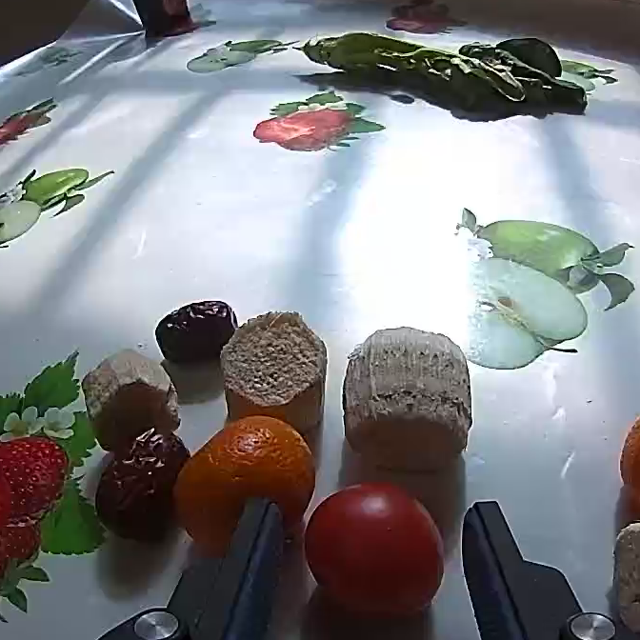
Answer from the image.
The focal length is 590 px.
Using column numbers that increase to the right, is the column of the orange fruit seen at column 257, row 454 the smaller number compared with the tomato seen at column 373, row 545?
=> Yes
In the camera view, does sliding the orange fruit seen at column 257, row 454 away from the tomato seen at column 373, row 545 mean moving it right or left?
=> Left
